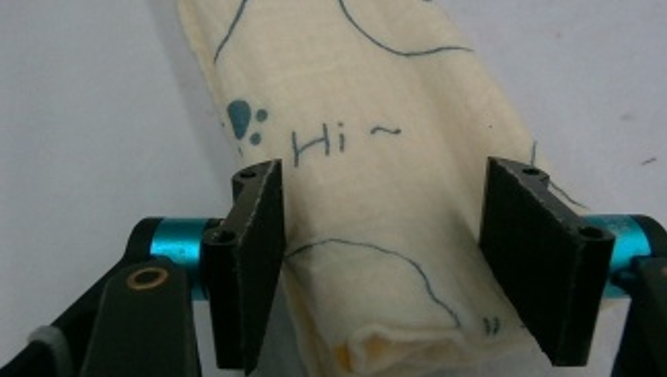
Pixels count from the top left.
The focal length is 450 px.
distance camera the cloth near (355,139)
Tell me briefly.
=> The camera is 11.2 centimetres from the cloth near (355,139).
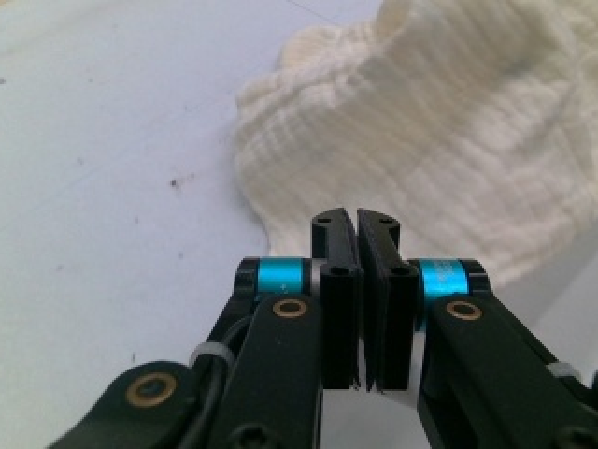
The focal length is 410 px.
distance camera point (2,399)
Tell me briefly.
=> The camera is 15.7 centimetres from point (2,399).
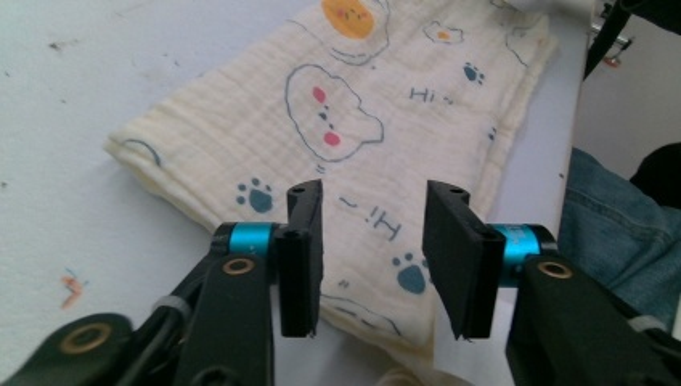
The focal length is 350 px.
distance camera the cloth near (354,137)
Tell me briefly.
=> The camera is 17.8 centimetres from the cloth near (354,137).
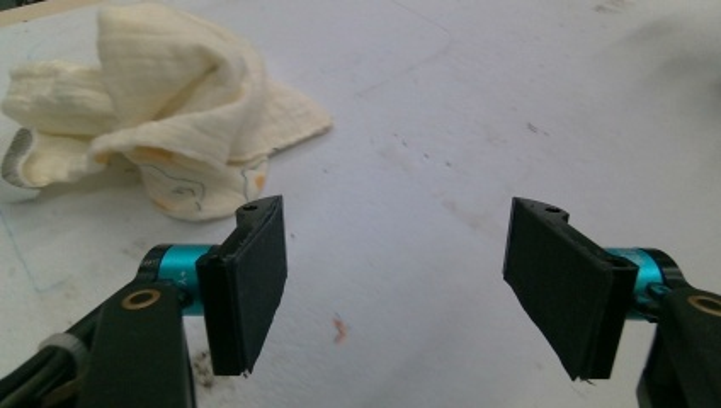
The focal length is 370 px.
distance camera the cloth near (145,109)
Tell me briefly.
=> The camera is 17.4 centimetres from the cloth near (145,109).
